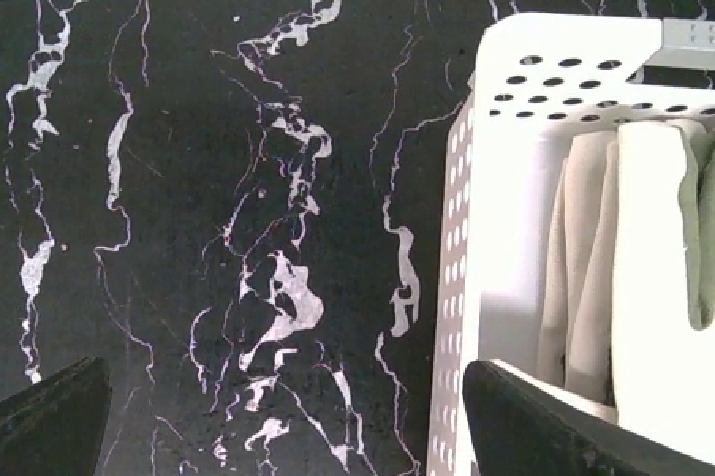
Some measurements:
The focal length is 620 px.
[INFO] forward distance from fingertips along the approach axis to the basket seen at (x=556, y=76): 0.14 m
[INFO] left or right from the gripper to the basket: Right
